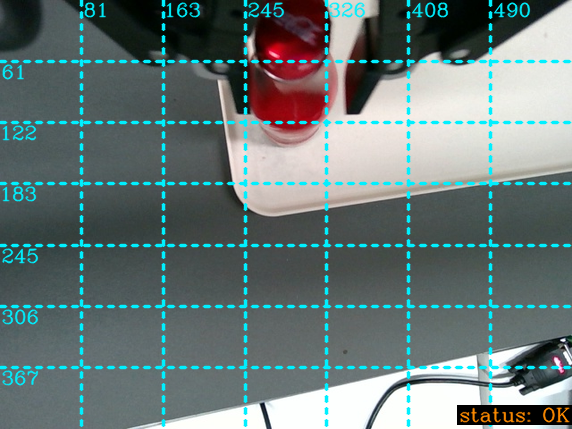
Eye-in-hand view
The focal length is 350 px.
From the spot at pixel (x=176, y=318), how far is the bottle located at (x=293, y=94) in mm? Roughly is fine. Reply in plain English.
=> A string stretched from the spot at pixel (x=176, y=318) to the bottle located at (x=293, y=94) would measure 243 mm.
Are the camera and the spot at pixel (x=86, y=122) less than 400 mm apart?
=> Yes.
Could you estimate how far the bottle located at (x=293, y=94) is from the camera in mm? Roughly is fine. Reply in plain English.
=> In this image, the depth of the bottle located at (x=293, y=94) is roughly 139 mm.
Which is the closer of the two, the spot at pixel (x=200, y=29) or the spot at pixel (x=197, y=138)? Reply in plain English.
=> Of the spot at pixel (x=200, y=29) and the spot at pixel (x=197, y=138), the one in front from the camera's view is the spot at pixel (x=200, y=29).
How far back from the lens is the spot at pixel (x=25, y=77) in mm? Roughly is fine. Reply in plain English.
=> The camera sees the spot at pixel (x=25, y=77) at a depth of 268 mm.
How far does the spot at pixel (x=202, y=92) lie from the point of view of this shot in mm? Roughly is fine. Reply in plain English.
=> The z-distance from the camera to the spot at pixel (x=202, y=92) is 285 mm.
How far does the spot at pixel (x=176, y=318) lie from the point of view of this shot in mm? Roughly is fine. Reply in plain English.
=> The spot at pixel (x=176, y=318) lies at roughly 309 mm from the camera.
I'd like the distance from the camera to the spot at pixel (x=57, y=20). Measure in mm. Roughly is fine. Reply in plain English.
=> From the look of it, the spot at pixel (x=57, y=20) is 265 mm from the camera.
